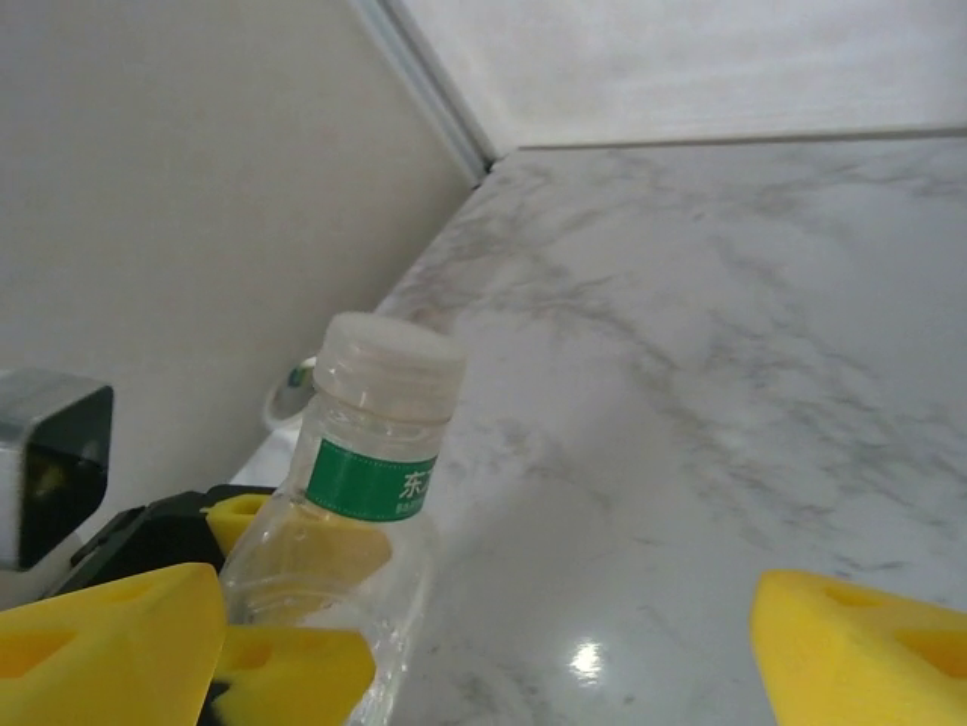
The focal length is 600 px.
Input: The camera defines the axes x right, y down, z forward. What's the position of the bottle relative to it in millimetres?
Output: (-40, 51, 165)
